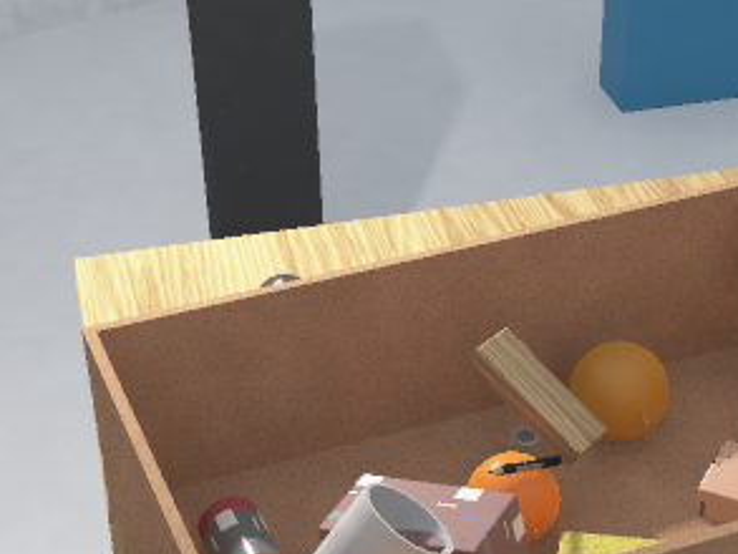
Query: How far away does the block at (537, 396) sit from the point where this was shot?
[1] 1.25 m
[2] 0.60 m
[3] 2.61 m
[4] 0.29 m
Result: 1
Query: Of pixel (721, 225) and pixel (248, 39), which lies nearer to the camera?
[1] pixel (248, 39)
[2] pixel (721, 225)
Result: 2
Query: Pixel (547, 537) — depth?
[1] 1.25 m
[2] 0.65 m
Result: 1
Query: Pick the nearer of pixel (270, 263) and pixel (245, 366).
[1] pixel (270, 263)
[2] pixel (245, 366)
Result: 2
